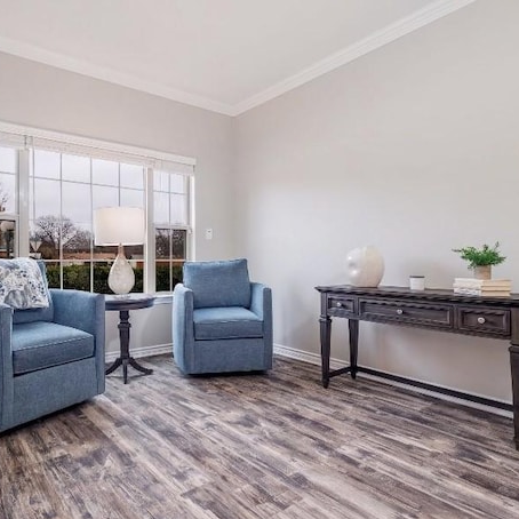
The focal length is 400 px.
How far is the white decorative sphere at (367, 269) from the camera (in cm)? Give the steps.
Opposite edges: (365, 246), (365, 287)
Actual size ≈ 28.2 cm
Size in pixels = 287 − 246 = 41 px
Depth = focal length × actual size / size in pixels = 400 × 28.2 / 41 = 275.1 cm
